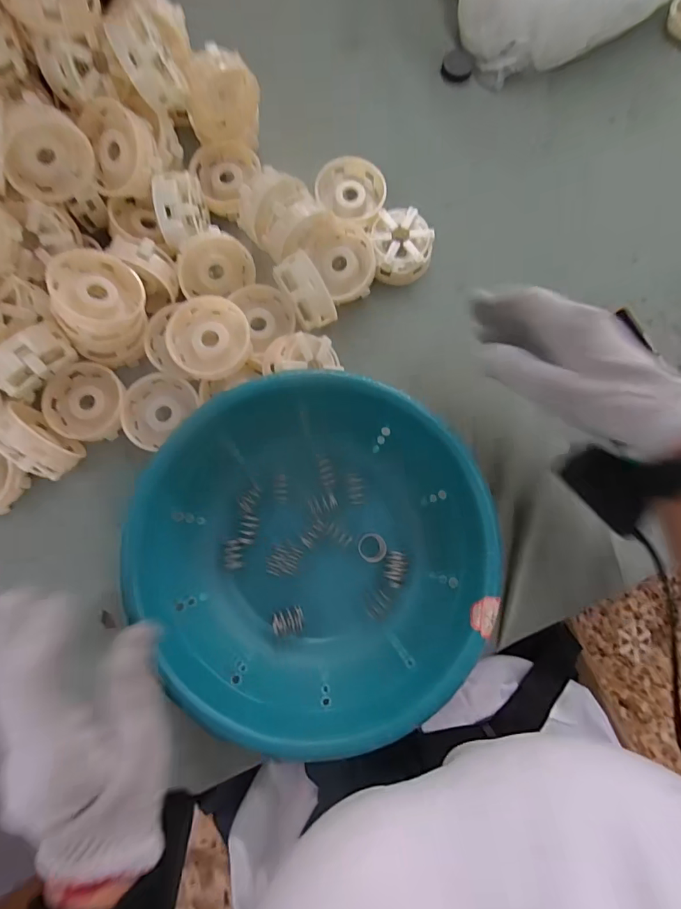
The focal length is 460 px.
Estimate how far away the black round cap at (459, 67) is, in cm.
50.9
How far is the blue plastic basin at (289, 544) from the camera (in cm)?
36.9
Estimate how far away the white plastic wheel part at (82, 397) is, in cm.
40.9
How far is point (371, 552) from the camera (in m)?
0.393
